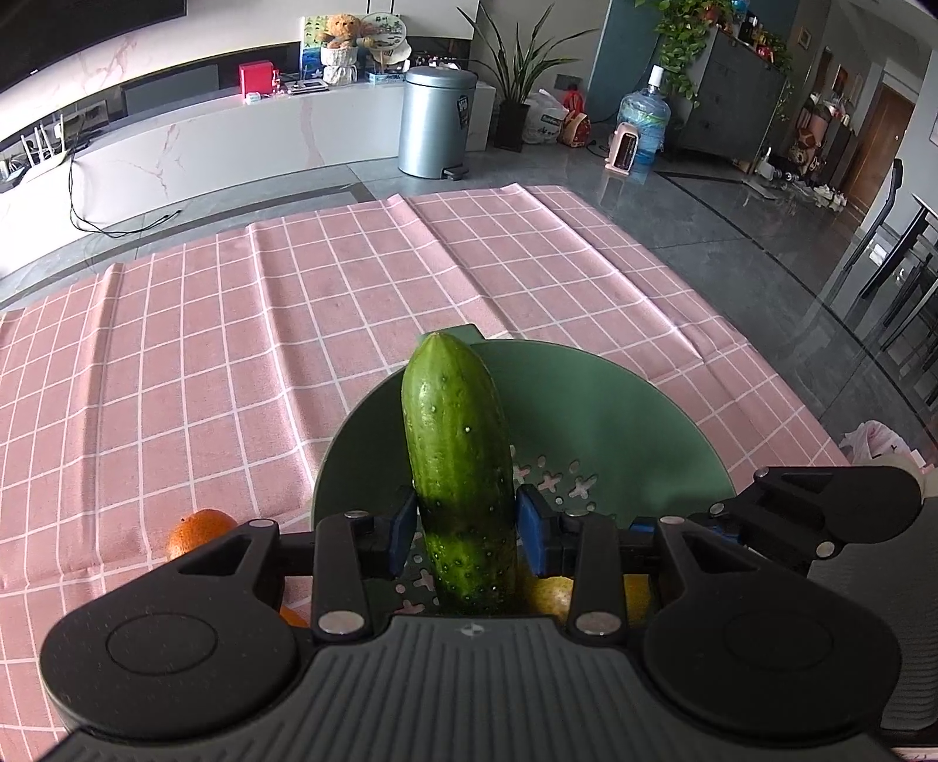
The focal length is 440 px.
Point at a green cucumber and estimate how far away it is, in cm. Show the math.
Position in the image: (458, 445)
Endpoints: (412, 481), (513, 465)
Span in pixels = √((513 − 412)² + (481 − 465)²) = 102 px
True span ≈ 3.3 cm
Depth = focal length × true span ÷ span in pixels = 440 × 3.3 ÷ 102 = 14.2 cm
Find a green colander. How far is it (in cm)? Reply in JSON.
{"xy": [616, 410], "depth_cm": 23.9}
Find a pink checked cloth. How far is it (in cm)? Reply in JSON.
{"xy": [234, 351], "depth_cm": 30.0}
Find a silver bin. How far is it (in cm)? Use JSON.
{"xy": [437, 122], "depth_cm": 126.8}
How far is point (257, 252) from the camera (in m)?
0.377
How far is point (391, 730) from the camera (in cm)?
3.9
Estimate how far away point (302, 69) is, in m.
1.240
